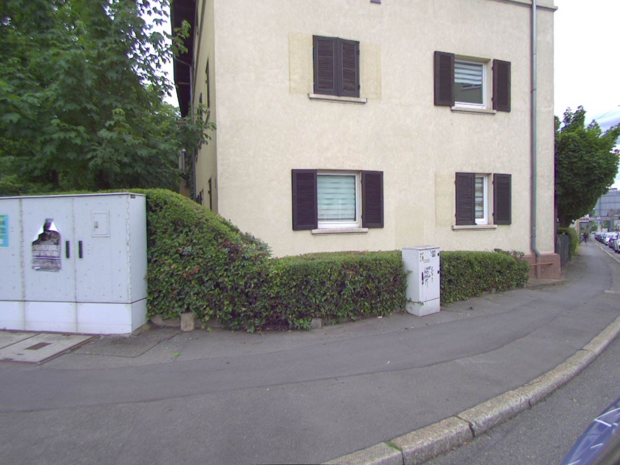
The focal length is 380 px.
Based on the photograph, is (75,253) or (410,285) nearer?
(75,253)

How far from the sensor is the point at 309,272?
499 centimetres

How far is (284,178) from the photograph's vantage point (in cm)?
843

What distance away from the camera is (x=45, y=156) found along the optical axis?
6161 millimetres

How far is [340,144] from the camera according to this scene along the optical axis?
884 cm

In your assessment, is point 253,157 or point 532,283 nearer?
point 253,157

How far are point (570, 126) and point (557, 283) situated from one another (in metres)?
8.53

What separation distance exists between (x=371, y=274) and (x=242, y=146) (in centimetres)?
417

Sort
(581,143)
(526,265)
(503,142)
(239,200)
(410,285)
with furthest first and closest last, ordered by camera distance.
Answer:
1. (581,143)
2. (503,142)
3. (526,265)
4. (239,200)
5. (410,285)

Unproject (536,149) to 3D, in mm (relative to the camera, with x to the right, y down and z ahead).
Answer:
(6120, -2159, 10575)

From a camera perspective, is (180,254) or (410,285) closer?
(180,254)

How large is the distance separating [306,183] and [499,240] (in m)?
5.58

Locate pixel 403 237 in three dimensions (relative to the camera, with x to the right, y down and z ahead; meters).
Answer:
(2.28, 0.12, 9.44)

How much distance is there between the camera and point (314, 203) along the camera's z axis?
856 centimetres

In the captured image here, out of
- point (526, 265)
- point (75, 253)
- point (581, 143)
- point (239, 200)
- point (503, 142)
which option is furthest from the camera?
point (581, 143)

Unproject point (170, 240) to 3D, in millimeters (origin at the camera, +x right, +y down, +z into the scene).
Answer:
(-1788, 91, 4879)

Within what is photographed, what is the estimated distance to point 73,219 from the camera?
4.75 metres

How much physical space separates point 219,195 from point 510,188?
25.0ft

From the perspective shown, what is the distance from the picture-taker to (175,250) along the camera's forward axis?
16.1ft

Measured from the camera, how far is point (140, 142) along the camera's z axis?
654 cm

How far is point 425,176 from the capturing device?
31.5 ft

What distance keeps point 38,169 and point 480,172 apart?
9.89m

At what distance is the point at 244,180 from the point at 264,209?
0.73 meters
